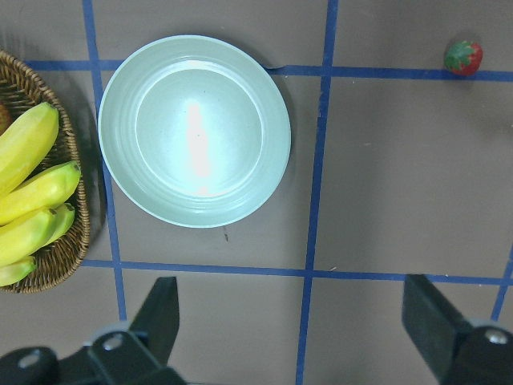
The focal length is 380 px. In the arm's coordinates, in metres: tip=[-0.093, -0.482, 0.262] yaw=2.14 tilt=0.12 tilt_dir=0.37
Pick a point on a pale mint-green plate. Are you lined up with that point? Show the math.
Pale mint-green plate: at (195, 126)
Going straight down, the gripper lands at: (284, 153)
Offset right in the picture ≈ -0.094 m
Offset up in the picture ≈ 0.027 m
Picture right, in the arm's axes = (cos(yaw), sin(yaw)) = (cos(2.14), sin(2.14)) = (-0.539, 0.842)
Picture up, in the arm's axes = (-sin(yaw), cos(yaw)) = (-0.842, -0.539)
Move = offset right * picture right + offset up * picture up = -0.094 * (-0.539, 0.842) + 0.027 * (-0.842, -0.539) = (0.028, -0.094) m
Goal = tip + move = (-0.093, -0.482) + (0.028, -0.094) = (-0.065, -0.576) m
Distance to move = sqrt(0.028^2 + (-0.094)^2) = 0.098 m
Lined up (within 0.02 m)? 0.098 >= 0.02, so no
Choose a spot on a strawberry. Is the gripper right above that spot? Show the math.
Strawberry: at (463, 56)
Going straight down, the gripper lands at: (284, 153)
Offset right in the picture ≈ 0.164 m
Offset up in the picture ≈ 0.092 m
Picture right, in the arm's axes = (cos(yaw), sin(yaw)) = (cos(2.14), sin(2.14)) = (-0.539, 0.842)
Picture up, in the arm's axes = (-sin(yaw), cos(yaw)) = (-0.842, -0.539)
Move = offset right * picture right + offset up * picture up = 0.164 * (-0.539, 0.842) + 0.092 * (-0.842, -0.539) = (-0.166, 0.088) m
Goal = tip + move = (-0.093, -0.482) + (-0.166, 0.088) = (-0.259, -0.394) m
Distance to move = sqrt((-0.166)^2 + 0.088^2) = 0.188 m
Lined up (within 0.02 m)? 0.188 >= 0.02, so no
